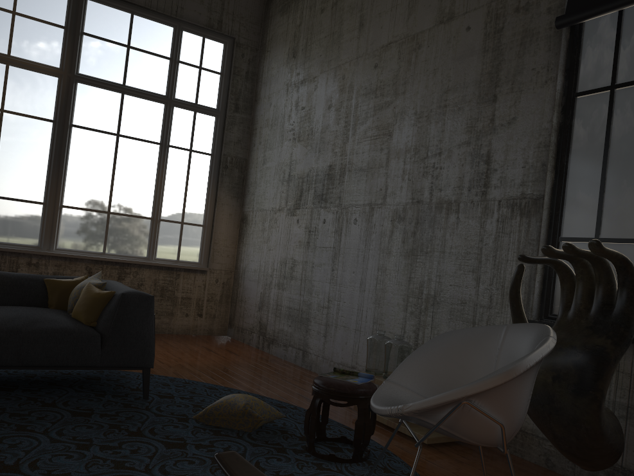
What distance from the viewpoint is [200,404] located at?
174 inches

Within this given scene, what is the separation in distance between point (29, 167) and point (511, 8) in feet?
18.8

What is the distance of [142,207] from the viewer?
306 inches

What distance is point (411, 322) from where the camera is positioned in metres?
5.10

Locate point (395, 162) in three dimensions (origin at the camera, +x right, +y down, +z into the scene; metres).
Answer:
(0.76, -0.73, 5.58)

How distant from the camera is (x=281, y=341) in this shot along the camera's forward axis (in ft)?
23.0

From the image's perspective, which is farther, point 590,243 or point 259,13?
point 259,13

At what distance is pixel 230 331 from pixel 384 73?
436 cm

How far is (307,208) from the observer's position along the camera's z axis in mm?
6881

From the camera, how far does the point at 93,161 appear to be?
293 inches

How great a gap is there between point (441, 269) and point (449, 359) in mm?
1943

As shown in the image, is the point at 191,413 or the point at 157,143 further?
the point at 157,143

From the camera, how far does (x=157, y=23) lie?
785 cm

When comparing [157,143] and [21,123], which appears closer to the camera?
[21,123]

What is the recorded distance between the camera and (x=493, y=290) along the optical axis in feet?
14.3

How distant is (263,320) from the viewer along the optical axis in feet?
24.6

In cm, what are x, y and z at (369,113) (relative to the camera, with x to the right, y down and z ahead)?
(55, -131, 603)

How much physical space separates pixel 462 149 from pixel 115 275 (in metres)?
4.89

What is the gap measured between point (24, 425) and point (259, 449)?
4.80 feet

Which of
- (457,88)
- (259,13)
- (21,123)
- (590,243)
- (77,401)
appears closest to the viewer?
(590,243)

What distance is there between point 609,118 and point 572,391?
6.31 ft

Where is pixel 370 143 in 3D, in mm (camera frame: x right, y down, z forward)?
(555, -978, 5961)

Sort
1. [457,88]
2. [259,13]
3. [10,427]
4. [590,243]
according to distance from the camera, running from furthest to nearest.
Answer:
[259,13]
[457,88]
[10,427]
[590,243]
